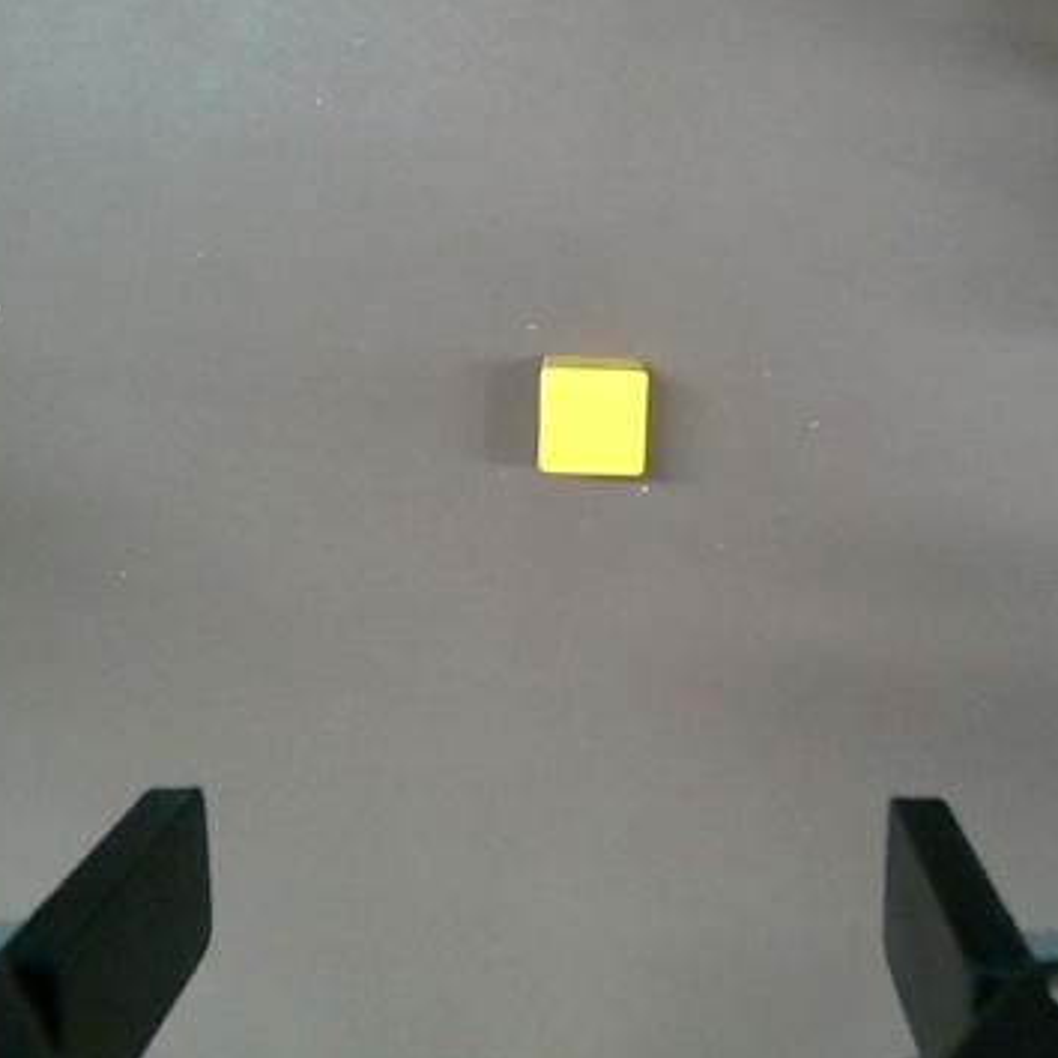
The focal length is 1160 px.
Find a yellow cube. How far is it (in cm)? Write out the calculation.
Pixel: (590, 393)
Edge pixels: (593, 357), (593, 473)
Apparent span = 473 - 357 = 116 px
Physical span ≈ 5.4 cm
Depth = focal length * physical span / apparent span = 1160 * 5.4 / 116 = 54.0 cm
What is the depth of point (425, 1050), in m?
0.645
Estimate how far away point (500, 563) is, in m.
0.599
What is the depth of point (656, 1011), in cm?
64.4
